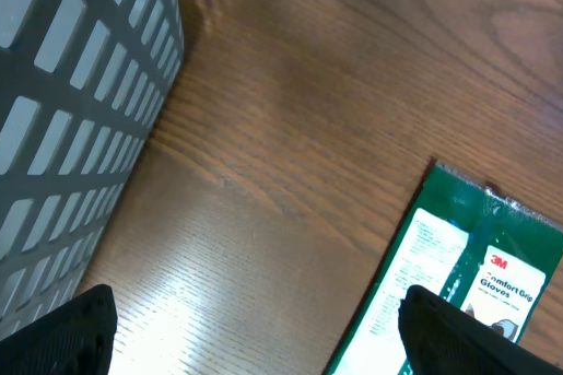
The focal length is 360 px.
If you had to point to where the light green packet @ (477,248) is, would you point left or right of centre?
right
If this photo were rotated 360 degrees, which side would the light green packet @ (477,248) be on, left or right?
right
